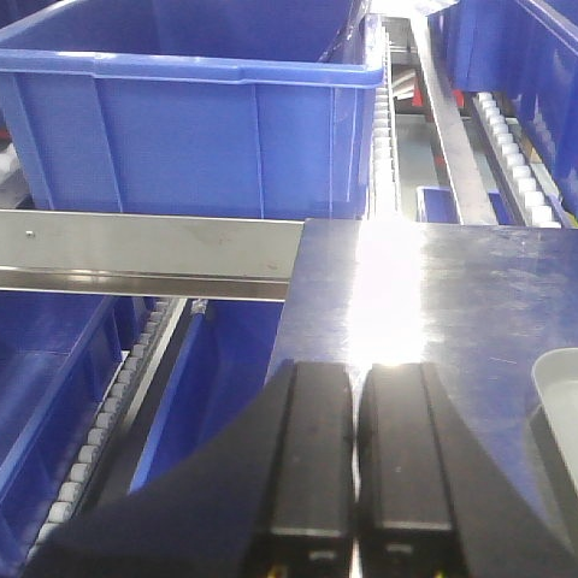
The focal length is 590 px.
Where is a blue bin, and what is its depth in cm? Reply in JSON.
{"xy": [169, 107], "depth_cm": 50.6}
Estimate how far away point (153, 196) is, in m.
0.56
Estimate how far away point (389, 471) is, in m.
0.08
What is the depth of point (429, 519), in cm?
7.4
